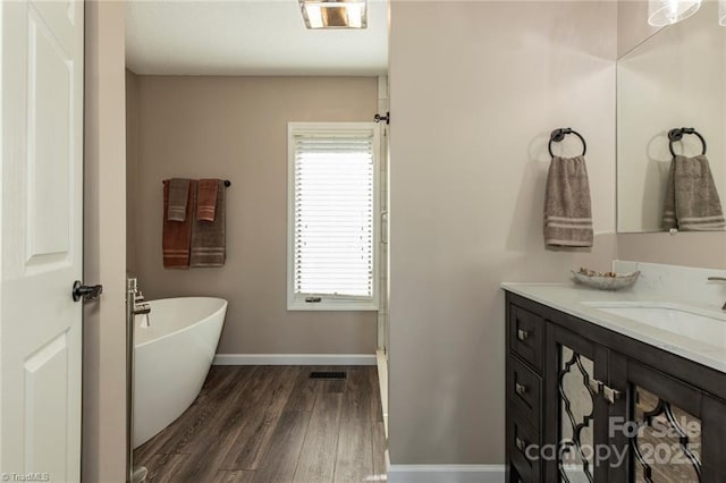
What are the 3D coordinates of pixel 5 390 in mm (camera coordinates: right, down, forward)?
(-754, 314, 852)

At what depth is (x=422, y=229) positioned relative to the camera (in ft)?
6.24

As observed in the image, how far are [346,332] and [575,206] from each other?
233 centimetres

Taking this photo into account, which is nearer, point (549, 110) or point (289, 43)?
point (549, 110)

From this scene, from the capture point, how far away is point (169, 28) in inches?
110

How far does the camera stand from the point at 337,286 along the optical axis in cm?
361

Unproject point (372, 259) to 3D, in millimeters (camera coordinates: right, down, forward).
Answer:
(86, 156, 3600)

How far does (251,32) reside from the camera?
284cm

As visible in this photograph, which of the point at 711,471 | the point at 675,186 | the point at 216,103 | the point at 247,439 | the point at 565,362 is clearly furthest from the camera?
the point at 216,103

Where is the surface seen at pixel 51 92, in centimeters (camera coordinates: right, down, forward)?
(-83, -40, 107)

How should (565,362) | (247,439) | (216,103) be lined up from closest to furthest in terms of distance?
(565,362) → (247,439) → (216,103)

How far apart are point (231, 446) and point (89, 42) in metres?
1.99

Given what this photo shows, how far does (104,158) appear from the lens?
1375 mm

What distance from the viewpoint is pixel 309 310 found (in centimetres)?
360

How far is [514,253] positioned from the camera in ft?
6.25

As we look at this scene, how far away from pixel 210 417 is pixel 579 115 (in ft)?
8.83

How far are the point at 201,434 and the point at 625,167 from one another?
2.63 metres

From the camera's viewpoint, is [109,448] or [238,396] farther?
[238,396]

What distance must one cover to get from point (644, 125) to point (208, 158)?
3.17 meters

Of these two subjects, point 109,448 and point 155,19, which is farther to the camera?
point 155,19

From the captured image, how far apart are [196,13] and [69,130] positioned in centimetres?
181

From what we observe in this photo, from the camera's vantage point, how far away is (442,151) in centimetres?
190

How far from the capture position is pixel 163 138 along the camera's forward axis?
3559 millimetres
